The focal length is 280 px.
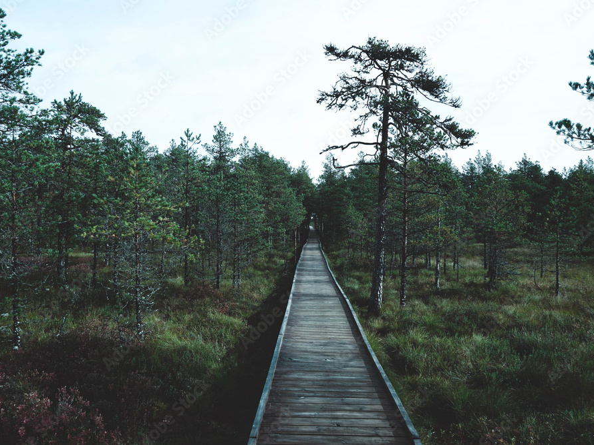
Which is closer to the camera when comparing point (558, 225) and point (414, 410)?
point (414, 410)

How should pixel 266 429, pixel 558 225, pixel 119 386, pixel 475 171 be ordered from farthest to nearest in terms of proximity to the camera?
pixel 475 171 → pixel 558 225 → pixel 119 386 → pixel 266 429

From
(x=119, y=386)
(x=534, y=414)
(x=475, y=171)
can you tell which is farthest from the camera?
(x=475, y=171)

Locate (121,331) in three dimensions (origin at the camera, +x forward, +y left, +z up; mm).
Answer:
(9974, 5953, -3744)

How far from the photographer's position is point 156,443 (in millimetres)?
5914

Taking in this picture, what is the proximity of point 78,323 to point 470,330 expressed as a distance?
50.3 ft

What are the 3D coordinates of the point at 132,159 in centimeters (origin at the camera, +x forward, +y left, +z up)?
(949, 533, 208)

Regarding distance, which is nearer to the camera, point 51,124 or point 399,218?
point 51,124

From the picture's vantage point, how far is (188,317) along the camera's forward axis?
1269cm

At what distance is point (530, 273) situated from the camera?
25.9 metres

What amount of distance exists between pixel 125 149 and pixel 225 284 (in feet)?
36.5

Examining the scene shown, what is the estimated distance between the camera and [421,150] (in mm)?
12519

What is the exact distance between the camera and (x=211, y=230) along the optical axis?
727 inches

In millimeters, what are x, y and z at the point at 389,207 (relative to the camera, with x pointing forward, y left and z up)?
(17945, -6078, 1012)

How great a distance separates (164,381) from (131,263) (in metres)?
4.68

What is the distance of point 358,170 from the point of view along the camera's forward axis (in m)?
44.8

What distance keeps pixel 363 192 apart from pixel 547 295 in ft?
76.1

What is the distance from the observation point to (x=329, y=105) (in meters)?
11.5

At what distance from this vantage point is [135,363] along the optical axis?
8.84 m

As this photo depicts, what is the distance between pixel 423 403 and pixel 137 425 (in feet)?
21.6

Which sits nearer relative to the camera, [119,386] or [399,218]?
[119,386]

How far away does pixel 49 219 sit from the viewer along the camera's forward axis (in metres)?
10.3

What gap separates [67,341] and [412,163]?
15748mm
